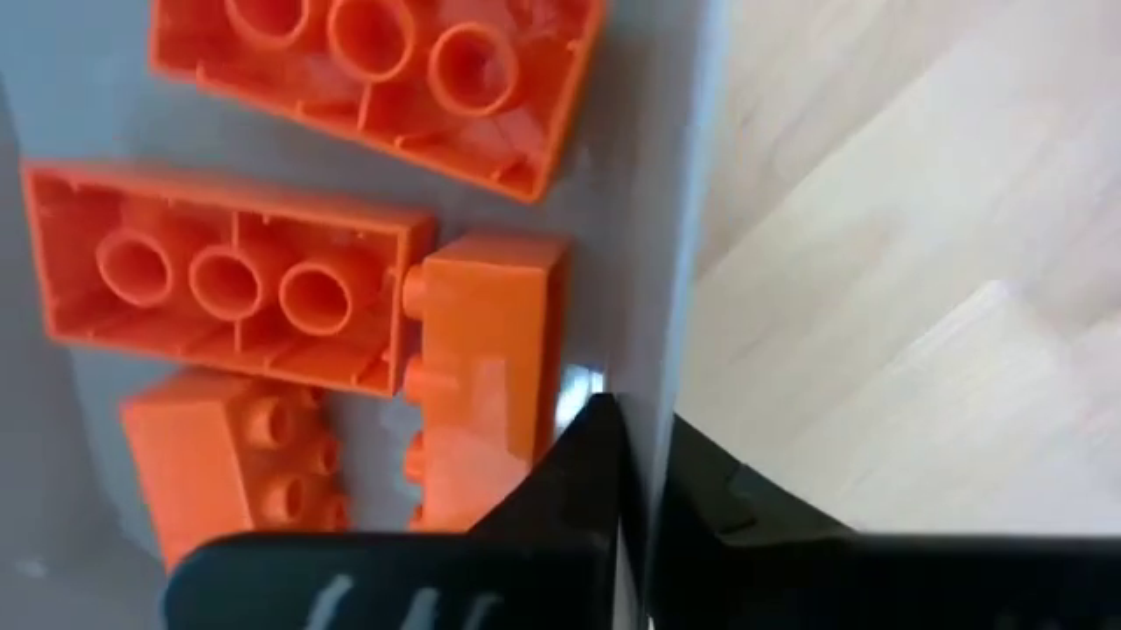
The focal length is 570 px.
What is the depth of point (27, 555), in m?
0.138
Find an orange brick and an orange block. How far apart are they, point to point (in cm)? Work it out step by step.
Orange brick: pixel (232, 440), depth ≈ 10.5 cm
Orange block: pixel (207, 272), depth ≈ 10.3 cm
Offset in the image plane ≈ 3.1 cm
Depth offset = 10.5 − 10.3 = 0.2 cm
Straight-line distance = √(offset in the image plane² + depth offset²) = √(3.1² + 0.2²) = 3.1 cm
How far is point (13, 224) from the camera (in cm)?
12.3
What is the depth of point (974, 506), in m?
0.148
